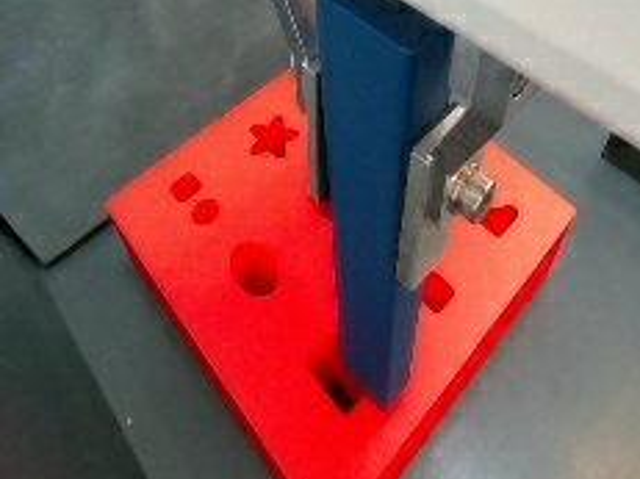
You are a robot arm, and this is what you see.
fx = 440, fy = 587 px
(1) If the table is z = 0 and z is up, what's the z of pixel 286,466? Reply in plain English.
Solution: Its height is 49 millimeters.
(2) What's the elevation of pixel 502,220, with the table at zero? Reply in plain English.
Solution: It's 40 millimeters up.
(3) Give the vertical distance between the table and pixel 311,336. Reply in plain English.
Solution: It's 49 millimeters up.
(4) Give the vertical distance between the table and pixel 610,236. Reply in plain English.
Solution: It's 0 millimeters up.
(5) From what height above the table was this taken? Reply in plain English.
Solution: It's 263 millimeters up.
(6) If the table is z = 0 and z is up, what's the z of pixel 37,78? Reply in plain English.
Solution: It's 73 millimeters up.
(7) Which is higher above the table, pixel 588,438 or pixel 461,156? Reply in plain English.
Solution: It's pixel 461,156.
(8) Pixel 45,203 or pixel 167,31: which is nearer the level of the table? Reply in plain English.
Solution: It's pixel 45,203.
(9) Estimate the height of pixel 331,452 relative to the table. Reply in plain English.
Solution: It's 49 millimeters up.
